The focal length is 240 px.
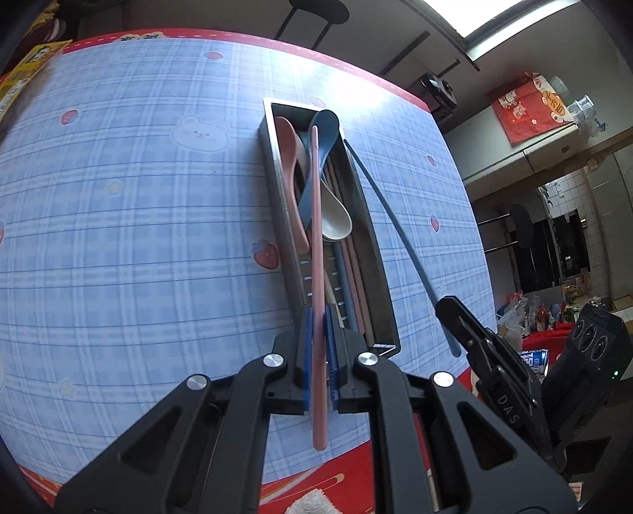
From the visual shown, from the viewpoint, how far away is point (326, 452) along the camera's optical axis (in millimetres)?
198

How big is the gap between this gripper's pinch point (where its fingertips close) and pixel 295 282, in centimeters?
7.4

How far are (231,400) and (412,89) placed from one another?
4.731ft

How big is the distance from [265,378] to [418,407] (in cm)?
5.0

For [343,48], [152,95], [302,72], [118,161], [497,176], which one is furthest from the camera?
[497,176]

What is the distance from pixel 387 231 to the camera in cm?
31.5

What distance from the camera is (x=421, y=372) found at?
0.287 meters

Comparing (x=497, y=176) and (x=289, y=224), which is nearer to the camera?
(x=289, y=224)

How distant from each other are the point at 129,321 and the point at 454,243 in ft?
1.592

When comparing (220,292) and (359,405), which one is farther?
(220,292)

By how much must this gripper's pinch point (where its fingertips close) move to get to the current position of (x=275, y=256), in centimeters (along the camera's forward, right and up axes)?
(9.9, -3.9, 3.3)

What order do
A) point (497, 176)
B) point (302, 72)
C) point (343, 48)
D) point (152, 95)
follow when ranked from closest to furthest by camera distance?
point (152, 95), point (302, 72), point (343, 48), point (497, 176)

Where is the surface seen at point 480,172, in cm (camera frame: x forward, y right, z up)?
(138.2, 116.5, 58.5)

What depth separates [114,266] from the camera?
0.502ft

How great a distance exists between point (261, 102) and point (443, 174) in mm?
392

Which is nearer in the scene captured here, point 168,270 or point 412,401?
point 412,401

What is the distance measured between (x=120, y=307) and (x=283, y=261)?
15.5 cm

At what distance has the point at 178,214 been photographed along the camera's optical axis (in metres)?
0.192

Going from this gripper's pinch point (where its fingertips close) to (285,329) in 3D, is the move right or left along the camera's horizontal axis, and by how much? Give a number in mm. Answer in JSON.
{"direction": "left", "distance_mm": 28}

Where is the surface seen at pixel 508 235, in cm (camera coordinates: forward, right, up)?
(260.1, 265.0, 26.0)

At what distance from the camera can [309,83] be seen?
32.4 centimetres

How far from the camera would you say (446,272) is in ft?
1.200

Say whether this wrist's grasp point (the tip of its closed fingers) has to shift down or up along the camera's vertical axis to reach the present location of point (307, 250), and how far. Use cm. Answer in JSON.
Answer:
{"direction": "up", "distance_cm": 3.8}

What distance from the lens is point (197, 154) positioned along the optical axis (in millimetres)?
212

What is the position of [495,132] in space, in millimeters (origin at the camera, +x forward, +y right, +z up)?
(1205, 1256, 856)

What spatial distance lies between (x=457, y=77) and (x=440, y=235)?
60.81 inches

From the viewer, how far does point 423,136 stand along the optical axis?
1.516 ft
